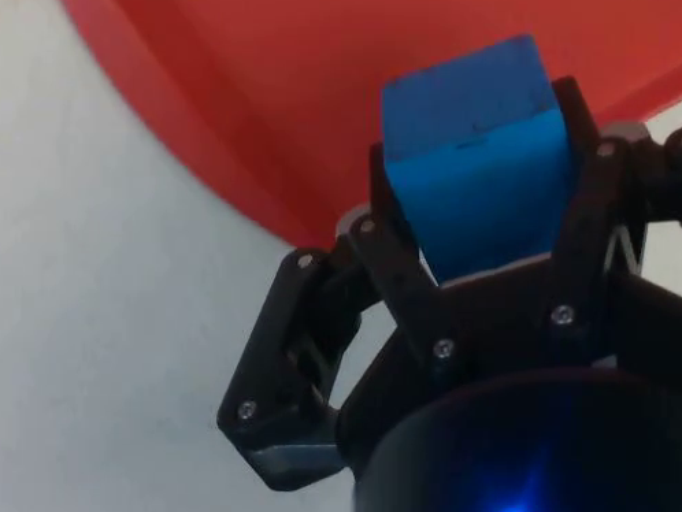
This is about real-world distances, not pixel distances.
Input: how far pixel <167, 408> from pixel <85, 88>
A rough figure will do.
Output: approx 19 cm
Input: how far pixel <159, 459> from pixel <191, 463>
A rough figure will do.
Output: approx 2 cm
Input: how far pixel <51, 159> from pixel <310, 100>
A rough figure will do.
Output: approx 12 cm
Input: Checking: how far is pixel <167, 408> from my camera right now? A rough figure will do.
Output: The depth is 48 cm.
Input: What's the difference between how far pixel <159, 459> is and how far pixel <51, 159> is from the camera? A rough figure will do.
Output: It's 11 cm farther away.
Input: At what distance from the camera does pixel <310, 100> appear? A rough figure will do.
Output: It's about 37 cm away.
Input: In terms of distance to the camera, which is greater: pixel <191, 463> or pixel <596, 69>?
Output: Pixel <191, 463>, it's more distant.
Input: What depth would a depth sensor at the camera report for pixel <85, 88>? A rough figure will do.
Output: I'd estimate 37 cm.
